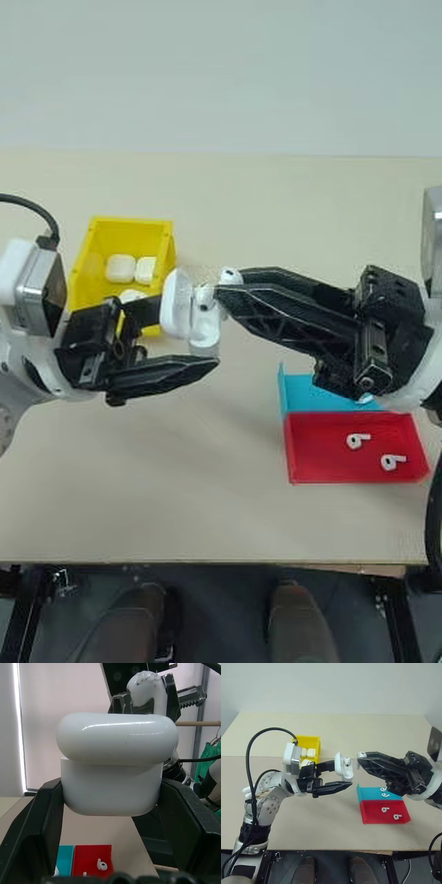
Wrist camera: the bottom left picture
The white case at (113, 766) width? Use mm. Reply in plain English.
The white case at (113, 766) is approximately 49 mm in width.

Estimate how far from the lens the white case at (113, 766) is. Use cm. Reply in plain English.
Measured from the camera, the white case at (113, 766) is 8.5 cm away.

